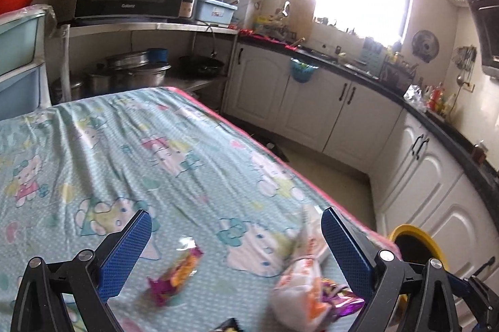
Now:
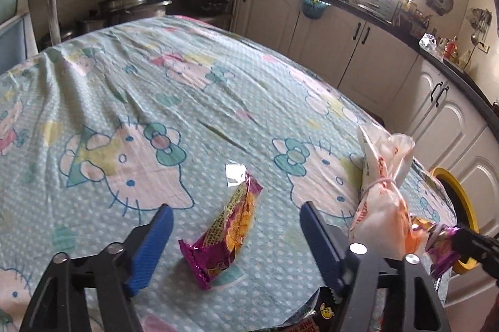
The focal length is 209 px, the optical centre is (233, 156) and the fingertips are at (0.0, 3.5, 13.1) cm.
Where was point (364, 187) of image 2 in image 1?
[293, 257]
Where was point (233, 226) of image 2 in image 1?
[177, 273]
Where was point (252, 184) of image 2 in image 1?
[195, 250]
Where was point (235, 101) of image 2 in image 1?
[199, 187]
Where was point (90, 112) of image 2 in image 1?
[96, 184]
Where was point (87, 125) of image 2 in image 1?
[94, 194]
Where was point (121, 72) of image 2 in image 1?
[119, 151]
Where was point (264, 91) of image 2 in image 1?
[222, 178]
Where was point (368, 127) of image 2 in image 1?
[311, 206]
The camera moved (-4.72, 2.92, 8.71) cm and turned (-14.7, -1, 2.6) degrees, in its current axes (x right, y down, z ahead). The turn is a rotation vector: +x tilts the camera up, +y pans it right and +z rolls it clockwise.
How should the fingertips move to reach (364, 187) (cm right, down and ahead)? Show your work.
Same point in image 1: (293, 257)
Lens distortion: too large to triangulate
Depth ≈ 16.0 cm
Right of the camera ≈ 11.8 cm
Down from the camera ≈ 2.9 cm
Offset = (right, down, depth) - fingertips = (11.8, 2.9, 16.0) - (0.0, 3.5, 13.1) = (11.8, -0.6, 2.9) cm
Between the fingers? no
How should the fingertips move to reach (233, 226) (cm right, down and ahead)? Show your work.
Same point in image 1: (177, 273)
Lens distortion: too large to triangulate
Depth ≈ 11.2 cm
Right of the camera = (x - centre x) · depth / focal length = (233 - 233) · 11.2 / 209 = 0.0 cm
Down from the camera = (y - centre y) · depth / focal length = (226 - 156) · 11.2 / 209 = 3.8 cm
Offset = (right, down, depth) - fingertips = (0.0, 3.8, 11.2) - (0.0, 3.5, 13.1) = (0.0, 0.3, -1.9) cm
Between the fingers? yes
